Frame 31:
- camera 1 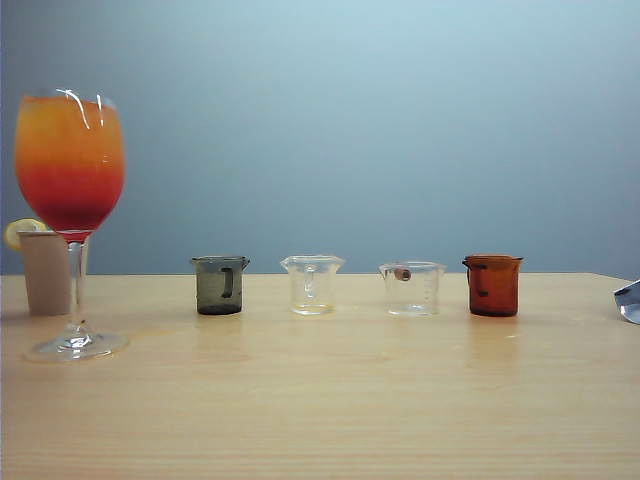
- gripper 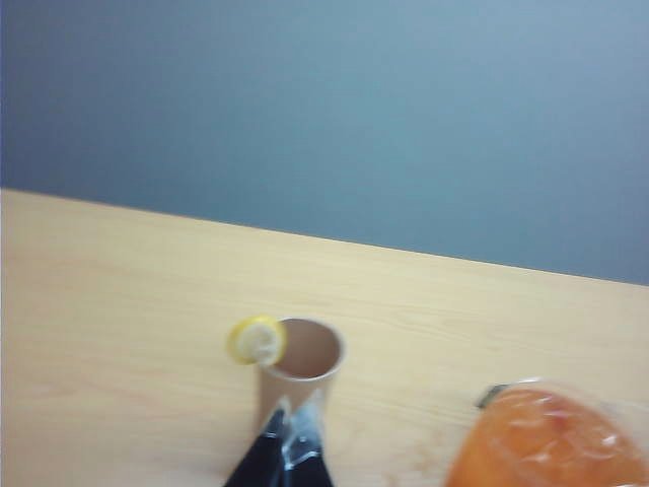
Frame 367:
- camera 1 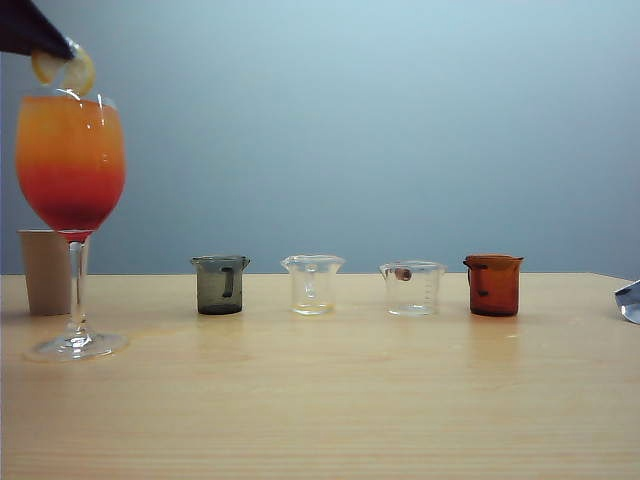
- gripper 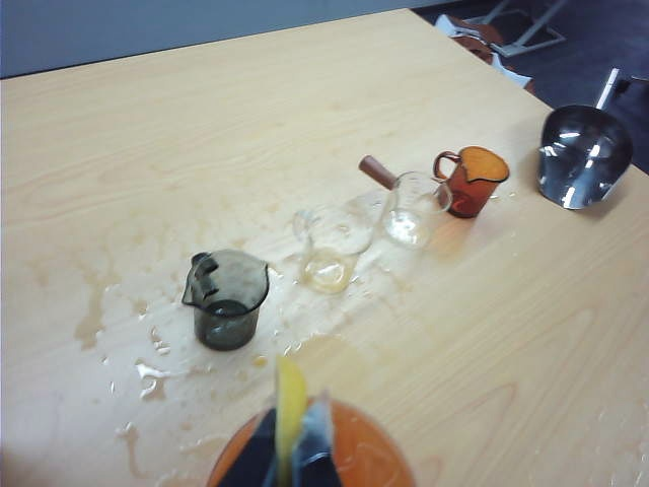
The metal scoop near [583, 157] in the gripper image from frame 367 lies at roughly 63.1 cm from the camera.
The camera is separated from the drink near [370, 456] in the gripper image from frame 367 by 14.8 cm.
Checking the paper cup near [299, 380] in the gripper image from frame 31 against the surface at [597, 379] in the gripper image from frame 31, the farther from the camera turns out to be the surface at [597, 379] in the gripper image from frame 31.
